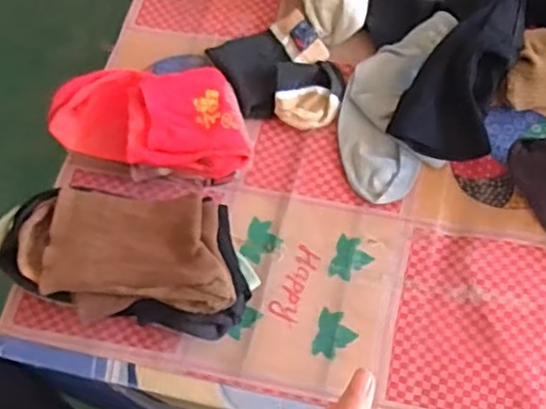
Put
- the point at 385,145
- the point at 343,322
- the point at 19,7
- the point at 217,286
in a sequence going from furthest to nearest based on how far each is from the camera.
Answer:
the point at 19,7
the point at 385,145
the point at 343,322
the point at 217,286

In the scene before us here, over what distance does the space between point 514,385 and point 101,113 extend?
430 millimetres

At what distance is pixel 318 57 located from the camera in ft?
2.128

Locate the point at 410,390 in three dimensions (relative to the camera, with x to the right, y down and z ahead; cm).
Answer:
(11.1, 15.0, 53.1)

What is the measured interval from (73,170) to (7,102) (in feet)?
2.849

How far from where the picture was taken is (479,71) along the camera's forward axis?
23.35 inches

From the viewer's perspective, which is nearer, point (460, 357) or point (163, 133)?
point (460, 357)

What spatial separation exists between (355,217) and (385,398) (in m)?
0.158

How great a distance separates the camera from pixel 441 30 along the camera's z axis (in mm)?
622

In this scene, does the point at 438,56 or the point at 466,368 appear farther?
the point at 438,56

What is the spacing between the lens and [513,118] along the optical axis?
624mm

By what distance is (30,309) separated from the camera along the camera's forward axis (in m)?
0.585

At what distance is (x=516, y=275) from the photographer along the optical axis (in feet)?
1.814

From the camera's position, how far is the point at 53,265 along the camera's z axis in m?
0.531

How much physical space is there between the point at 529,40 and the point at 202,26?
12.95 inches

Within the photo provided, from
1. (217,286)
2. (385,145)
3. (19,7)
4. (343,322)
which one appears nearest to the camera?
(217,286)

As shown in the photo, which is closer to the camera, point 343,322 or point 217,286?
point 217,286

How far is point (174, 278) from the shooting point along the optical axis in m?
0.510

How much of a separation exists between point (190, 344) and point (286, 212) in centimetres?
14.3

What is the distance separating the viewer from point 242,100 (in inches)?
25.23

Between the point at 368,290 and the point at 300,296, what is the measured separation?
0.058 meters

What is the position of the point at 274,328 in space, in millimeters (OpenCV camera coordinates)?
(1, 104, 557)

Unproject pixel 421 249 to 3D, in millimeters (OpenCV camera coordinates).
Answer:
(129, 40, 575)
